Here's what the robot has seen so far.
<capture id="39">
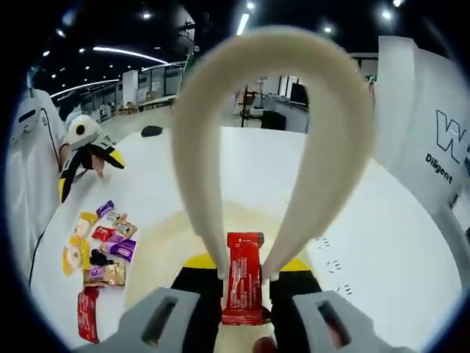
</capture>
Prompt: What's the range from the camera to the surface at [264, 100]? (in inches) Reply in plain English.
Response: The photo places the surface at [264, 100] at a depth of 152.7in.

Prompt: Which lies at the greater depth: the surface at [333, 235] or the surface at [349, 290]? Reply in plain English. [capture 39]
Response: Of the surface at [333, 235] and the surface at [349, 290], the one farther from the camera is the surface at [333, 235].

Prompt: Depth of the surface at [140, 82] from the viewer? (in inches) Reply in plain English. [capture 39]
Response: The surface at [140, 82] appears at a camera distance of 158.5in.

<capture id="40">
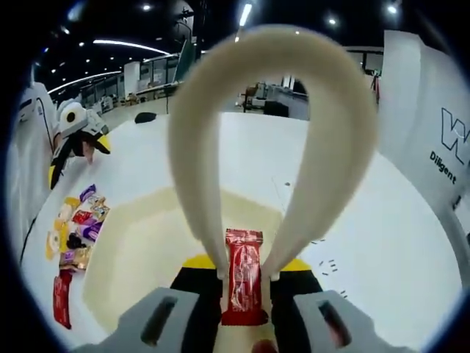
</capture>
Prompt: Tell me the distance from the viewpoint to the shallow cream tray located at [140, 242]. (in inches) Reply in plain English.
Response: Judging by eye, the shallow cream tray located at [140, 242] is 5.2in from the camera.

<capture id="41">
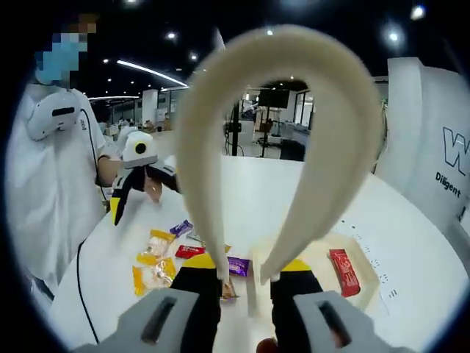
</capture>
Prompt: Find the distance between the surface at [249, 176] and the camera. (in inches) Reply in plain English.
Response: The surface at [249, 176] appears at a camera distance of 20.4in.

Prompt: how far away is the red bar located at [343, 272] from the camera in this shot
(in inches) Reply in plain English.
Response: Seen from the camera, the red bar located at [343, 272] lies at a depth of 6.7in.

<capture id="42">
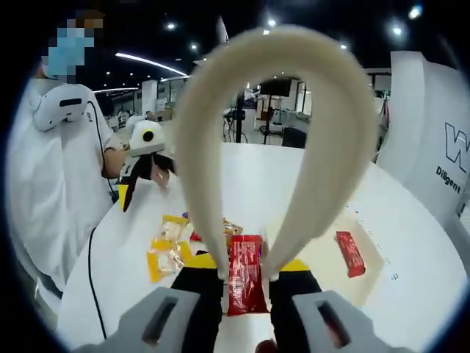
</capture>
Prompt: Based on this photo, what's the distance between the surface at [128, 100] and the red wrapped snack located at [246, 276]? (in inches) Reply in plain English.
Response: The red wrapped snack located at [246, 276] lies at a distance from the surface at [128, 100] of about 278.2in.

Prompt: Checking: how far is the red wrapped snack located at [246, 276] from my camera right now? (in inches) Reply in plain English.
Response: The distance between the lens and the red wrapped snack located at [246, 276] is 3.5in.

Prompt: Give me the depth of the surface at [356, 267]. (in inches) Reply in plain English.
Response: In camera coordinates, the surface at [356, 267] has a depth of 6.5in.

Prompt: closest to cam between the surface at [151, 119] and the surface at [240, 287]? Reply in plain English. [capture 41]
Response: Of the surface at [151, 119] and the surface at [240, 287], the camera is closer to the surface at [240, 287].

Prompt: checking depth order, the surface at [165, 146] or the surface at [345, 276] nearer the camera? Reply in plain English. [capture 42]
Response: Of the surface at [165, 146] and the surface at [345, 276], the camera is closer to the surface at [345, 276].

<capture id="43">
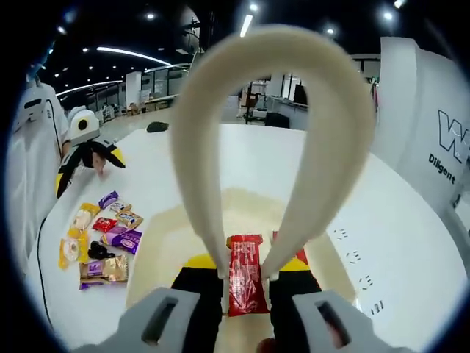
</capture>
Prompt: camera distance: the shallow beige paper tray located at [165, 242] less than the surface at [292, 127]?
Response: Yes.

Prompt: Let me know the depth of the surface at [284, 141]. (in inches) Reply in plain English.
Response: Seen from the camera, the surface at [284, 141] lies at a depth of 19.6in.

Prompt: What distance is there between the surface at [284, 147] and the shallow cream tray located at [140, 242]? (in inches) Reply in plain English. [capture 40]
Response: As the crow flies, the surface at [284, 147] to the shallow cream tray located at [140, 242] is 13.8in.

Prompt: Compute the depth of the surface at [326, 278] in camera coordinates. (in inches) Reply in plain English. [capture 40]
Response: The depth of the surface at [326, 278] is 4.8in.

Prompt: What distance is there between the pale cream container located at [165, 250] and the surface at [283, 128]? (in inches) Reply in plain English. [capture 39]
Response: The vector from the pale cream container located at [165, 250] to the surface at [283, 128] has a length of 101.1in.

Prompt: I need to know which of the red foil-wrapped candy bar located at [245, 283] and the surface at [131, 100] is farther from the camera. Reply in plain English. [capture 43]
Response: In terms of distance to the camera, between the red foil-wrapped candy bar located at [245, 283] and the surface at [131, 100] the larger belongs to the surface at [131, 100].

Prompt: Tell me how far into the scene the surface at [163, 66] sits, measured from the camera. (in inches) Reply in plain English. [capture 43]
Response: In camera coordinates, the surface at [163, 66] has a depth of 158.2in.

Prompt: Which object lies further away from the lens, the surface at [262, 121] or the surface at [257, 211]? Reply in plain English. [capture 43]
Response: Of the surface at [262, 121] and the surface at [257, 211], the more distant from the viewpoint is the surface at [262, 121].

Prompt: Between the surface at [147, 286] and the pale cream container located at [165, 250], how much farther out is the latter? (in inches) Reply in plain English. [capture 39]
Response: The depth offset of the pale cream container located at [165, 250] relative to the surface at [147, 286] is 1.9in.

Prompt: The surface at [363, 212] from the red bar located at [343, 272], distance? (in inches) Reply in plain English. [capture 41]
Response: The actual distance between the surface at [363, 212] and the red bar located at [343, 272] is close to 11.1in.

